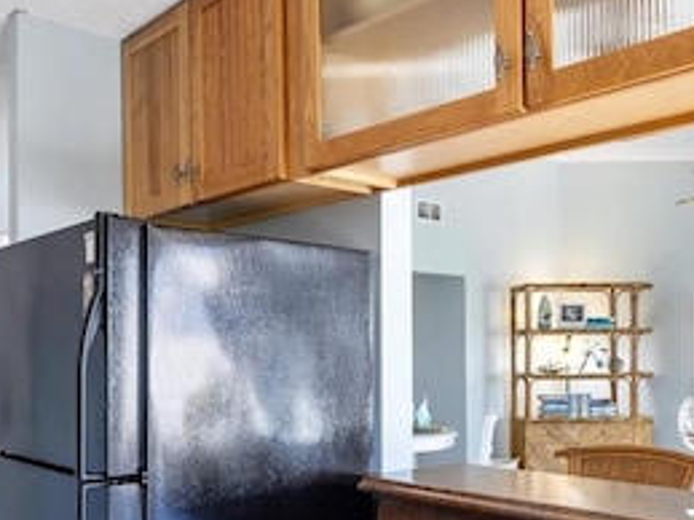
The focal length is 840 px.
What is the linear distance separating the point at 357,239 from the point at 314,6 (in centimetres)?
70

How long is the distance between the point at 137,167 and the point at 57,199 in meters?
0.27

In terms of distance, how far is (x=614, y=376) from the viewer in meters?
7.31

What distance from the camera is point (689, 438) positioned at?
179 cm

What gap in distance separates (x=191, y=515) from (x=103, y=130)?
1430mm

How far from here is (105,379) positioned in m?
1.72

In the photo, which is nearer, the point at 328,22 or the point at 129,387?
the point at 129,387

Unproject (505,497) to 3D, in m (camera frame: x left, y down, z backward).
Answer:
(-0.36, 0.54, -1.86)

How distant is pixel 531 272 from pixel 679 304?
130 centimetres

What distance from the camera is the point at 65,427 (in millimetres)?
1783

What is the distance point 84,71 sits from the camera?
273cm

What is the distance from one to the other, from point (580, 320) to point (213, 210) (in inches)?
220

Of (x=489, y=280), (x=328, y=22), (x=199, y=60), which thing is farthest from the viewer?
(x=489, y=280)

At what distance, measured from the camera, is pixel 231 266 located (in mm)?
1955

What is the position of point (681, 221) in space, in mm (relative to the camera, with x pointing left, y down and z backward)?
(-2920, -304, -7577)

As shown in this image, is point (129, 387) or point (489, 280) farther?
point (489, 280)

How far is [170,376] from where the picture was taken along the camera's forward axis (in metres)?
1.81

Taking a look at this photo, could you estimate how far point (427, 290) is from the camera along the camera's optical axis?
7491 millimetres

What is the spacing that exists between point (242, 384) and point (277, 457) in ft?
0.68

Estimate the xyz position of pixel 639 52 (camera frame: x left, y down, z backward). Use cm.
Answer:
(-48, -33, -146)

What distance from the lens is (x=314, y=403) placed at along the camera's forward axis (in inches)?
82.4

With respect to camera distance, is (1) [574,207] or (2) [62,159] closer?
(2) [62,159]

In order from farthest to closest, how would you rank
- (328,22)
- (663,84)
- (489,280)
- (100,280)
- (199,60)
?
(489,280)
(199,60)
(328,22)
(100,280)
(663,84)
